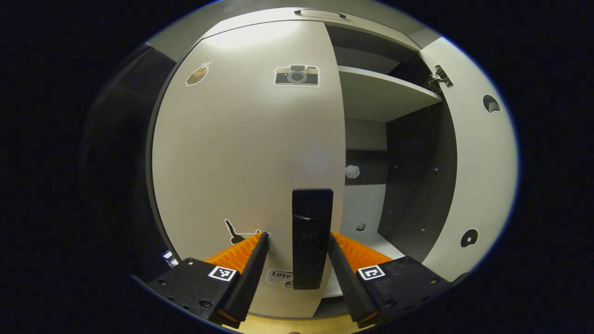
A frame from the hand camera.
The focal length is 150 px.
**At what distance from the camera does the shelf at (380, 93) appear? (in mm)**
202 mm

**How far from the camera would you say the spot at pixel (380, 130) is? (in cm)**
38.5 cm

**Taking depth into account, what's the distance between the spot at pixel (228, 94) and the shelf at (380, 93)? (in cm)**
24.5 cm

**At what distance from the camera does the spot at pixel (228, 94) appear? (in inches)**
5.3 in

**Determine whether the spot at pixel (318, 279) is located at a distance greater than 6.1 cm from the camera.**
yes

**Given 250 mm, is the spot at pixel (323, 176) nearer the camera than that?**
yes

